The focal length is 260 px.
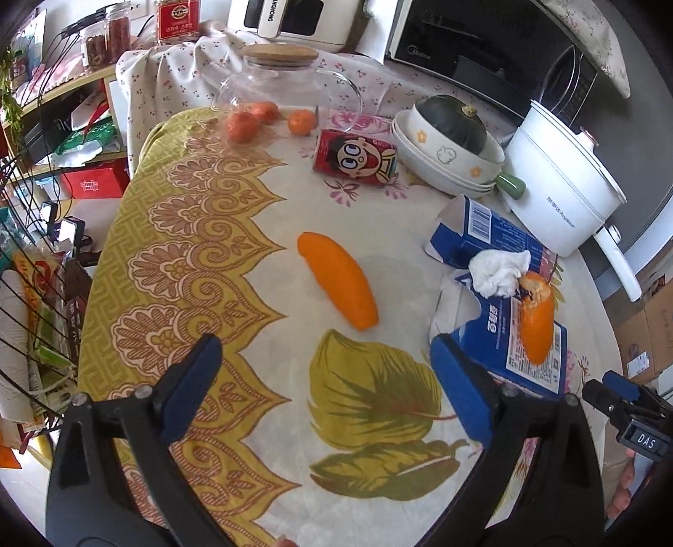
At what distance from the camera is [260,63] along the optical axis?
19.6cm

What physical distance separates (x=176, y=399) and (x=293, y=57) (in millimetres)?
282

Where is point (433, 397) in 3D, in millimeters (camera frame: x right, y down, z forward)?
(82, 101, 166)

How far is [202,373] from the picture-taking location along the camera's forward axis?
0.09 meters

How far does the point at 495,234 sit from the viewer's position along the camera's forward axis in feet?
0.71

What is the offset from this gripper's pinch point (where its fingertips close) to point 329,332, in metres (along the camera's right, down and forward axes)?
(0.003, 0.013, 0.051)

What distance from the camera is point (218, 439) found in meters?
0.12

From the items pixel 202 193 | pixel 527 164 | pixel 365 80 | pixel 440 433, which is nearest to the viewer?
pixel 440 433

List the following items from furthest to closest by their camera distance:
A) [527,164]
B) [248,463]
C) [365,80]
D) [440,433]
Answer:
[365,80] > [527,164] > [440,433] > [248,463]

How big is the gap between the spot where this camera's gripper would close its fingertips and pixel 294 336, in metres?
0.05

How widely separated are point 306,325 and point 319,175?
0.565 ft

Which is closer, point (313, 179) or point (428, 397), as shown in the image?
point (428, 397)

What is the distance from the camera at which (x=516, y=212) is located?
311 mm

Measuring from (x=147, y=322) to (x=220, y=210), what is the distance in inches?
4.76

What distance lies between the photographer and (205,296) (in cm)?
17.6

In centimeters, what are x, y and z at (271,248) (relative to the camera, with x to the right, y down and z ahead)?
(-4.5, -1.4, 21.1)

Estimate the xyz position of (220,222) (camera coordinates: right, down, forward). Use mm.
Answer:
(-93, -38, 215)

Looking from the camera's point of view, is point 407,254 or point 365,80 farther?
point 365,80

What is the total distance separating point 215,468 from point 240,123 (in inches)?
13.32

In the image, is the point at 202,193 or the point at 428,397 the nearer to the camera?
the point at 428,397

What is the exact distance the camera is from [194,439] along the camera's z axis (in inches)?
4.71

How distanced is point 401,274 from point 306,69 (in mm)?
233

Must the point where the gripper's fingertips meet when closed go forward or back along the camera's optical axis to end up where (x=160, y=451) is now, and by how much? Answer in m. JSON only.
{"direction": "back", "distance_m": 0.088}

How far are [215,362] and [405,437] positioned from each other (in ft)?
0.45

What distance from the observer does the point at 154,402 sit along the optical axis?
0.199ft

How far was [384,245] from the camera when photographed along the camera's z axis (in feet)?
0.78

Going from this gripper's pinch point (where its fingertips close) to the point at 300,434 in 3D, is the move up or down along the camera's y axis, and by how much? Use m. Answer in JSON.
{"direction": "down", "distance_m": 0.072}
